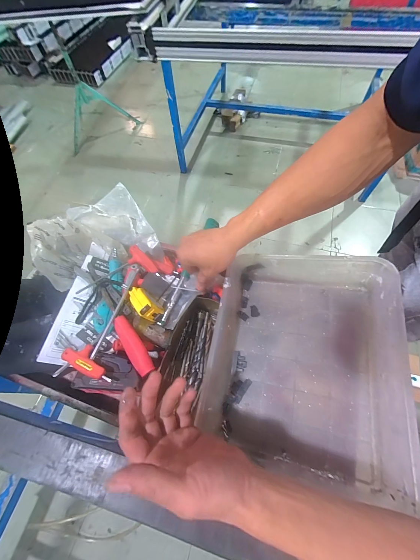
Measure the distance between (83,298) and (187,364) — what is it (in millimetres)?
230

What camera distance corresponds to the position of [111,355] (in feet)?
1.282

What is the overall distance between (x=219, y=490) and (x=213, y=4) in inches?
58.21

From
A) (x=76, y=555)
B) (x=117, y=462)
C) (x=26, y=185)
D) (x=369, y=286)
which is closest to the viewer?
(x=117, y=462)

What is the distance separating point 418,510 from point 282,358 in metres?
0.218

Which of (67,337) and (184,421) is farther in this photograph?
(67,337)

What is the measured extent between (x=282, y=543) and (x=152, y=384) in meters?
0.173

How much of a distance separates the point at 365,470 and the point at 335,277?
285mm

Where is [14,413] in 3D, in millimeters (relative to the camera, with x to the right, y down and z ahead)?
(-263, 180, 306)

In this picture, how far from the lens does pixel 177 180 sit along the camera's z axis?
1.656 metres

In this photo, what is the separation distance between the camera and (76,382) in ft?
1.190

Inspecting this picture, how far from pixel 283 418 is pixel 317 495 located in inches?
6.08

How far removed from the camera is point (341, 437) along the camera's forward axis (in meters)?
0.335

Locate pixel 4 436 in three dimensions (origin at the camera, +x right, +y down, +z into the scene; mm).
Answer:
(-250, 191, 277)

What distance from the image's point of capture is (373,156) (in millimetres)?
281

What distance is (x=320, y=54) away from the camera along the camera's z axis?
617 mm

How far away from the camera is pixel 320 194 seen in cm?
30.9

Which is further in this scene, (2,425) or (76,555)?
(76,555)

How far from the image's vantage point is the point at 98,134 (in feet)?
6.663

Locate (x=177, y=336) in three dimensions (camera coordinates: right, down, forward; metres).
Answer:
(-0.066, 0.118, 0.469)

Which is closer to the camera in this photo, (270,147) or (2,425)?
(2,425)

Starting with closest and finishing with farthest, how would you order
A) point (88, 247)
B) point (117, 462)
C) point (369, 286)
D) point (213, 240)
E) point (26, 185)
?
point (117, 462) < point (213, 240) < point (369, 286) < point (88, 247) < point (26, 185)

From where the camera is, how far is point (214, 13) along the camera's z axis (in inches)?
36.81
